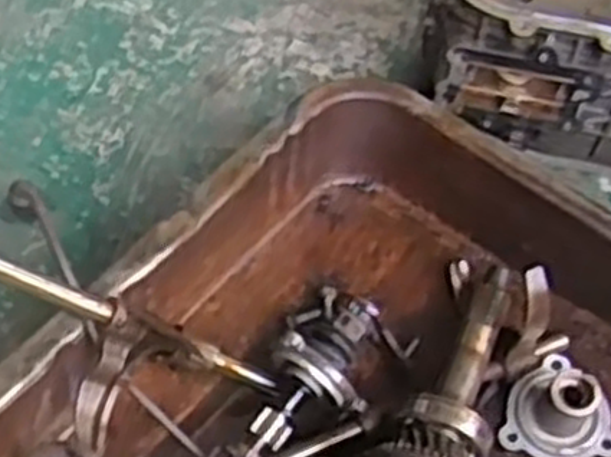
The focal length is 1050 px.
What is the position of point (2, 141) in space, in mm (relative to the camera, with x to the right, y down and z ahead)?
(-264, -76, 903)

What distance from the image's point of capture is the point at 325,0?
40.84 inches

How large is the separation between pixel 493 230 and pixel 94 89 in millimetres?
379

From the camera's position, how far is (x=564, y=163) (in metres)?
0.930

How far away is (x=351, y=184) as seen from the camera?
2.763 ft

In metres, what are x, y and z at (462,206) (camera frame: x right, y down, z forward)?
(0.120, -0.017, 0.825)

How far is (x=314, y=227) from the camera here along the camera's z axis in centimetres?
84.8

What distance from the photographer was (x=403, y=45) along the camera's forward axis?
1.004 m

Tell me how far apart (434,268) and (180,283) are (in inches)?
7.99

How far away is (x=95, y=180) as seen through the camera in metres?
0.884

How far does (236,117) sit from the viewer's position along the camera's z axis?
3.072ft

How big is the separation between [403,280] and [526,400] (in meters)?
0.136

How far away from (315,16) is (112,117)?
23.0 cm

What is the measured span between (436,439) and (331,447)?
7.1 centimetres

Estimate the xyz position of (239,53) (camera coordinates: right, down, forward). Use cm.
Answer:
(-6.2, -16.2, 98.2)

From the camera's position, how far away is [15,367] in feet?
2.204

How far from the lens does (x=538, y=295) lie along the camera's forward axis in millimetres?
748

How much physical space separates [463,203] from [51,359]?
1.118ft
